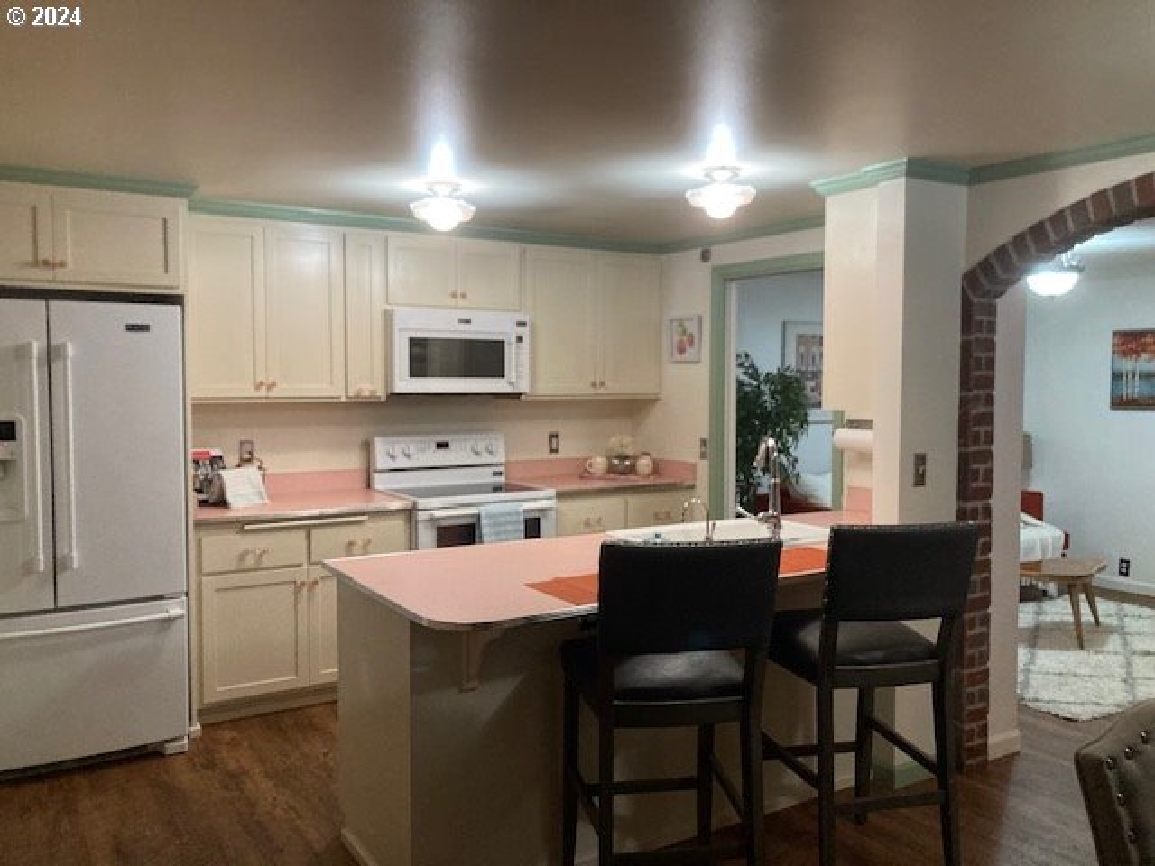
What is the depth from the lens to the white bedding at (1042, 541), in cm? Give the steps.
Edges: (1021, 513), (1021, 563)
Real span parallel to the image plane: about 31.2 cm
Span in the image = 563 - 513 = 50 px
Focal length: about 940 px
Depth = focal length * real span / span in the image = 940 * 31.2 / 50 = 586.6 cm
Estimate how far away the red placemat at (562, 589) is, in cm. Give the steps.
Edges: (527, 586), (598, 578)
Real span parallel to the image plane: about 19.5 cm
Span in the image = sqrt((598 - 527)^2 + (586 - 578)^2) = 71 px
Depth = focal length * real span / span in the image = 940 * 19.5 / 71 = 258.2 cm
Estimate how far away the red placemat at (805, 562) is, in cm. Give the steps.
Edges: (780, 561), (826, 559)
Real span parallel to the image plane: about 14.8 cm
Span in the image = sqrt((826 - 780)^2 + (561 - 559)^2) = 46 px
Depth = focal length * real span / span in the image = 940 * 14.8 / 46 = 302.4 cm
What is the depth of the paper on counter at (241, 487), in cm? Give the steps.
Edges: (223, 495), (266, 488)
Real span parallel to the image plane: about 19.3 cm
Span in the image = sqrt((266 - 223)^2 + (495 - 488)^2) = 44 px
Depth = focal length * real span / span in the image = 940 * 19.3 / 44 = 412.3 cm
